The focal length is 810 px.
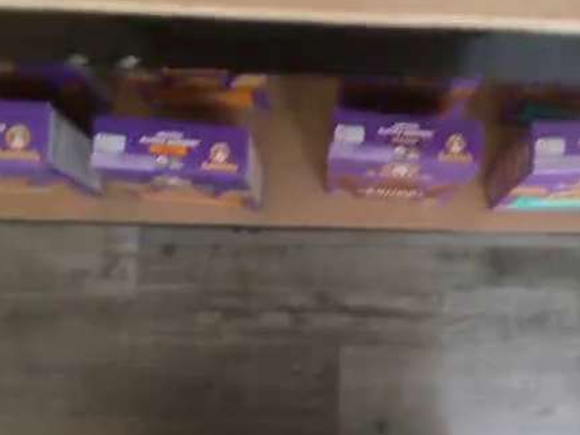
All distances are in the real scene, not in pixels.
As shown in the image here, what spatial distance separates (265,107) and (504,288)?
361 mm

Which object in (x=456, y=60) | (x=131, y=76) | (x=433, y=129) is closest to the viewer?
(x=456, y=60)

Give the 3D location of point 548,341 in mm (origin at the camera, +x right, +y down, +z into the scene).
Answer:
(314, 150, 966)

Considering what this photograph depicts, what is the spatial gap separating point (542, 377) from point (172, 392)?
0.447 metres

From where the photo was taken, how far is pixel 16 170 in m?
0.761

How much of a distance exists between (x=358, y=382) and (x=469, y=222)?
0.235 m

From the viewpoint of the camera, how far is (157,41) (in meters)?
0.323

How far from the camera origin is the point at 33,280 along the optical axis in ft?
3.282

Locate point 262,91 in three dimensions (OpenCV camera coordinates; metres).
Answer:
(-0.027, -0.130, 0.853)

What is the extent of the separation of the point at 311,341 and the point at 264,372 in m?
0.068

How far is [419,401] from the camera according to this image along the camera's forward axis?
3.162ft

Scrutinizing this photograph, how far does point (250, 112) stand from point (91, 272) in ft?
0.894

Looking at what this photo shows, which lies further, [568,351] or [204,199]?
[568,351]

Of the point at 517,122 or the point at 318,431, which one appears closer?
the point at 517,122

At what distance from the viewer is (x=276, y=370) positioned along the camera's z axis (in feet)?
3.203

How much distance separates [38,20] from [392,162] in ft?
1.500

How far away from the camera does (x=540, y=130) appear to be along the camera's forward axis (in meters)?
0.725

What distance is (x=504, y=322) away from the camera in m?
0.971

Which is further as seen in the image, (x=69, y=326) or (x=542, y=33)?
(x=69, y=326)

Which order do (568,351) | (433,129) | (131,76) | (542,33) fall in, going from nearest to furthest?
1. (542,33)
2. (433,129)
3. (131,76)
4. (568,351)

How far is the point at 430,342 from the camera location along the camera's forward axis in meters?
0.972

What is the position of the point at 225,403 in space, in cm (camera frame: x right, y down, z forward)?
(-7.8, 22.2, 97.4)

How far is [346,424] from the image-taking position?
3.164 feet
